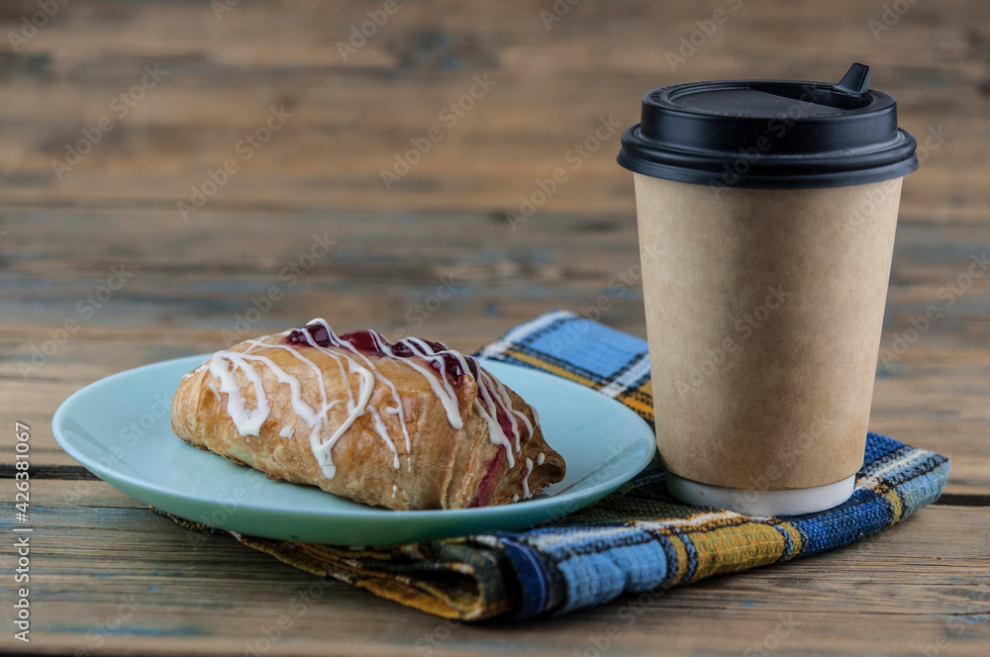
What is the maximum extent of the kraft paper cup near x=765, y=282 (m)? No need to be exact.
0.13 m

Can u tell how long the black plastic lid is
Report lengths in m. No need to be exact.
0.09 m

How much is the width of the kraft paper cup near x=765, y=282 (m)? No need to be exact.
0.08 m

